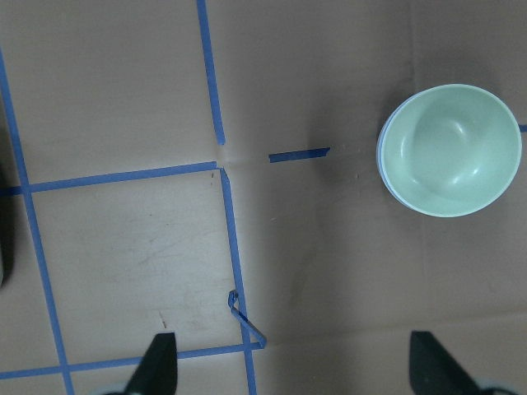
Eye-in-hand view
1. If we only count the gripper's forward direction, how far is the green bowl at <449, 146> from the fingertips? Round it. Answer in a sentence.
The green bowl at <449, 146> lies ahead of the gripper tips, along the gripper axis, by 30 centimeters.
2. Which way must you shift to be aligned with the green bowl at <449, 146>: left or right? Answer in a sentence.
To grasp the green bowl at <449, 146>, the jaws have to slide right.
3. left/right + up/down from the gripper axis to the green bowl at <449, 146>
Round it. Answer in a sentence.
Aligning the claw with the green bowl at <449, 146> in gripper coordinates takes 20 centimeters right and 9 centimeters up.
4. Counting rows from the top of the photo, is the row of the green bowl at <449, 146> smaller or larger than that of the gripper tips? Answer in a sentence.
The row number is smaller for the green bowl at <449, 146>.
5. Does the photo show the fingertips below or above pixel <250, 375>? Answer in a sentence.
In the photo, the fingertips are above pixel <250, 375>.
